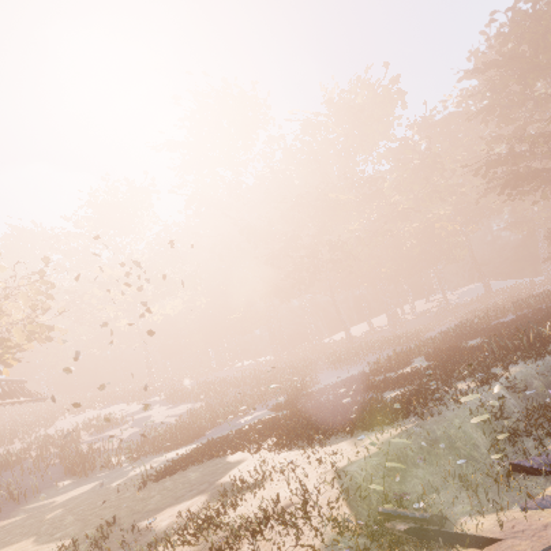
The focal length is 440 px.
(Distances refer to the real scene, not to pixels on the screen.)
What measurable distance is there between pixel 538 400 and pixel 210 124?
60.0 metres

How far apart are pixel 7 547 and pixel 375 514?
13961 mm

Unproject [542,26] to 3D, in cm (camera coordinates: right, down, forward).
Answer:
(2338, -2138, 4057)

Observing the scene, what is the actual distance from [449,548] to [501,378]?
8.24m

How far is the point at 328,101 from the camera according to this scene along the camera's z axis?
5813 cm

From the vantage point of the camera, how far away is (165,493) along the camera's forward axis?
15.1 m

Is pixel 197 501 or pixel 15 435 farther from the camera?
pixel 15 435

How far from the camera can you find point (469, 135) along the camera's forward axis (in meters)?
70.5

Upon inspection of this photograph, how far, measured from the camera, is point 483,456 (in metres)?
9.93

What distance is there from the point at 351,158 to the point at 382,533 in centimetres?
6256

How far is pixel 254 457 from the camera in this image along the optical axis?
1541cm

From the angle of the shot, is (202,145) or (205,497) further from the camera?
(202,145)

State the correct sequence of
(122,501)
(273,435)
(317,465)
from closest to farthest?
(317,465)
(122,501)
(273,435)

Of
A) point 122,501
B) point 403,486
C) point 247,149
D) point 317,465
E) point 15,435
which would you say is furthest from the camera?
point 247,149

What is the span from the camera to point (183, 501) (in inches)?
542

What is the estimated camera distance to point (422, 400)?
519 inches

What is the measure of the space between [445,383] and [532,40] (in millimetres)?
41953

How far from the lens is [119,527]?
1332 centimetres

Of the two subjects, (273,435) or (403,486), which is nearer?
(403,486)

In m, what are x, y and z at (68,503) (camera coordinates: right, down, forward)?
(-9.46, 10.52, 19.10)

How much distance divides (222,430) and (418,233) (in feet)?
190

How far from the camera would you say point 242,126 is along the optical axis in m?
62.5

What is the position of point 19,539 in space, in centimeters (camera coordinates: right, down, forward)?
(-954, 988, 1543)
